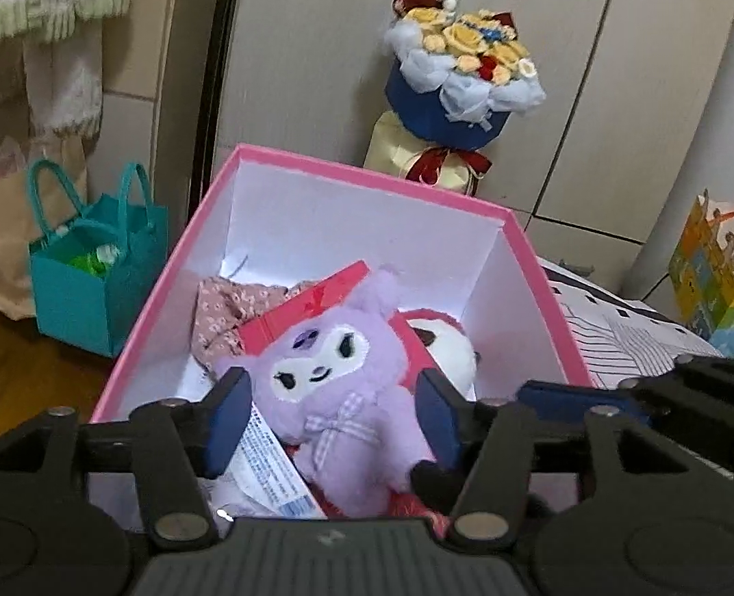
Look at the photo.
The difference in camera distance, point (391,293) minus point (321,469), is thirty-eight millimetres.
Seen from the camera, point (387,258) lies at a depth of three hundred eighty-seven millimetres.
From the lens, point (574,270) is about one thousand two hundred eleven millimetres away.
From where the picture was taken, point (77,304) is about eight hundred twenty-four millimetres away.
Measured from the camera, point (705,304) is seven hundred ninety-three millimetres away.
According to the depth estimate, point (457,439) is one hundred twelve millimetres from the camera.
